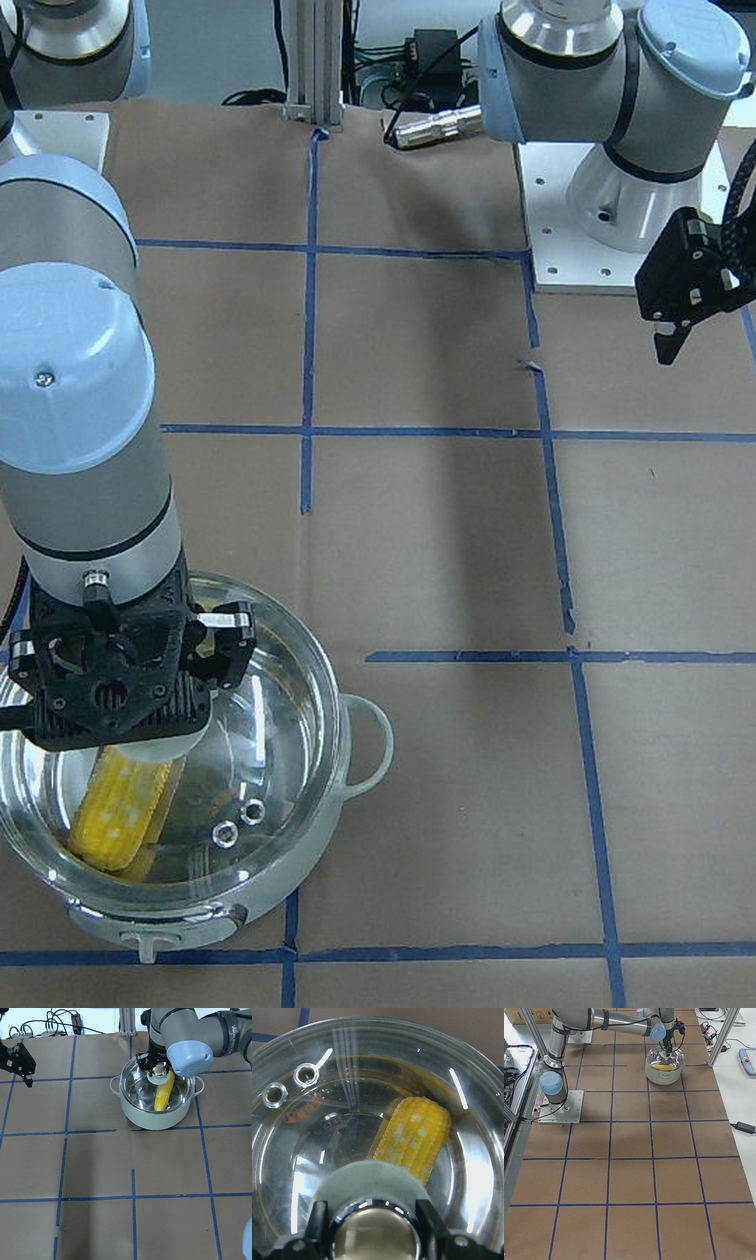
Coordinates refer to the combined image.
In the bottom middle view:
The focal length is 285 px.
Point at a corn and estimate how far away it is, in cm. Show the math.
Position in the image: (414, 1134)
Edges: (388, 1123), (440, 1148)
Size in the image = √((440 - 388)² + (1148 - 1123)²) = 58 px
Real size ≈ 4.8 cm
Distance from the camera = focal length × real size / size in the image = 285 × 4.8 / 58 = 23.6 cm
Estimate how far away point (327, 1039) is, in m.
0.20
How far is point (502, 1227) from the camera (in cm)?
20.3
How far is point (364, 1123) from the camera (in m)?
0.27
